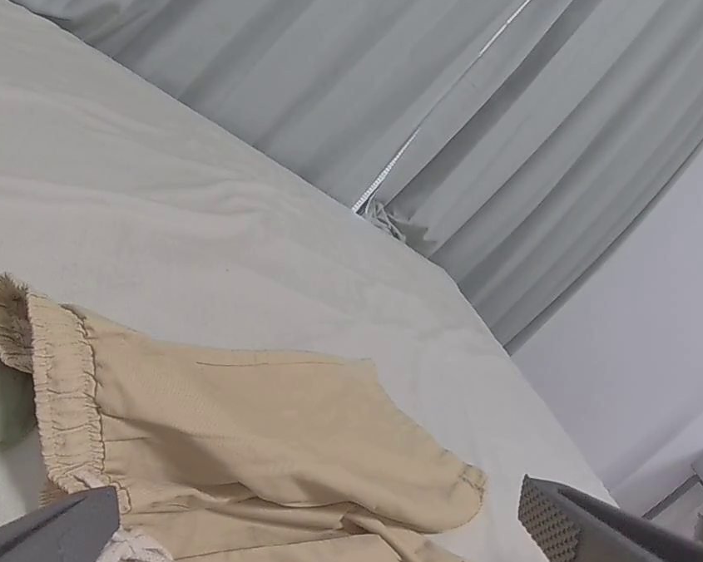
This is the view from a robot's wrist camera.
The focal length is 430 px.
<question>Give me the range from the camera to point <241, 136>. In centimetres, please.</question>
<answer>It's about 115.5 centimetres away.</answer>
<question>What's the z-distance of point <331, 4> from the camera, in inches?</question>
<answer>I'd estimate 39.1 inches.</answer>
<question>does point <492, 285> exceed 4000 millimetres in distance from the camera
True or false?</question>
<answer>false</answer>
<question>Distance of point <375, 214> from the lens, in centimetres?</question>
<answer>About 148.9 centimetres.</answer>
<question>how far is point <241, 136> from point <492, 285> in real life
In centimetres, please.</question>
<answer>approx 124.5 centimetres</answer>
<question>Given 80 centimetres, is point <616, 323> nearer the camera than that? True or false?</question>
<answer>false</answer>
